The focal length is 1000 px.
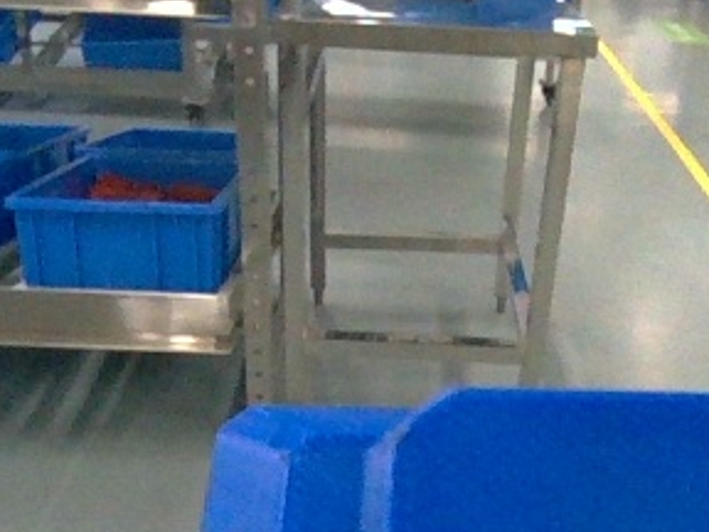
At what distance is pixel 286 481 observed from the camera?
69 mm

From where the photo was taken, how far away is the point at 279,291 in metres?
1.982

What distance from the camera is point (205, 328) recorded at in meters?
1.742

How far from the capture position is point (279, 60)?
1.778 meters

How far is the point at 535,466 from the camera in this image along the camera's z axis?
2.53 inches

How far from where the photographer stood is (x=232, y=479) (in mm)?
69

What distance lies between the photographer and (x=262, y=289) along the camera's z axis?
1854 millimetres

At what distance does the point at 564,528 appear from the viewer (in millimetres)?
62

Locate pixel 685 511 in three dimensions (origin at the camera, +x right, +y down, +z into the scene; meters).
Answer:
(0.022, 0.016, 0.063)

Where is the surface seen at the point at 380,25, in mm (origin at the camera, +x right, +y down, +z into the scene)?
(46, -392, 1726)

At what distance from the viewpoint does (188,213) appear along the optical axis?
1.706m
